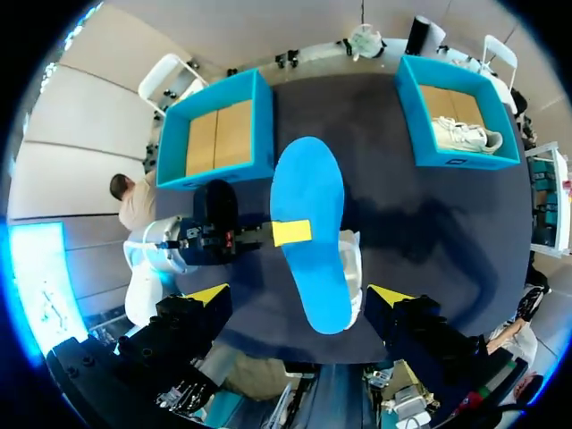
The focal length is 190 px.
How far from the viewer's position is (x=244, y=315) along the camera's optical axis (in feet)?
1.892

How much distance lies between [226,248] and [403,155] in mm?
496

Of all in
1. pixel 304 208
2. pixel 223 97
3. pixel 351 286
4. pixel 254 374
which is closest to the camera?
pixel 304 208

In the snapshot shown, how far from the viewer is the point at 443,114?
39.7 cm

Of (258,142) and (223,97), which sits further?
(223,97)

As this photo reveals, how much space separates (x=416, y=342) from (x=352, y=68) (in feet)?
5.811

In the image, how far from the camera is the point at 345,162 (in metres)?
0.486

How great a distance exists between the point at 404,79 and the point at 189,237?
0.610 metres

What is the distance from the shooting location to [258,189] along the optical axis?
0.544m

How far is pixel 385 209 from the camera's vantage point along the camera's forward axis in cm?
46.8

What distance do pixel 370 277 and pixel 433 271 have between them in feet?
0.662

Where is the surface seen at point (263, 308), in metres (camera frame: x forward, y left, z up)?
(0.558, 0.116, -0.290)

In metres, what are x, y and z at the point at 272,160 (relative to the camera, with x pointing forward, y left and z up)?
(0.509, 0.075, 0.167)

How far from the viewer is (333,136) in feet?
1.605

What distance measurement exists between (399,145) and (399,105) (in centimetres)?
14.3

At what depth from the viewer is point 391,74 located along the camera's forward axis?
432 millimetres

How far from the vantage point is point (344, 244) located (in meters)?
0.388

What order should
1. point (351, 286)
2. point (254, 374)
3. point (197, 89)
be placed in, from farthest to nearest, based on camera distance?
point (254, 374) > point (197, 89) > point (351, 286)

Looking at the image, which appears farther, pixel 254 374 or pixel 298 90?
pixel 254 374

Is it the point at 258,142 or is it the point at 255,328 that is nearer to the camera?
the point at 258,142

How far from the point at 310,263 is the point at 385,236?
0.344 metres

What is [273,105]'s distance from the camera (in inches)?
20.57

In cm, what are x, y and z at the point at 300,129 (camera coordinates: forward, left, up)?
(50.8, -0.5, 26.6)
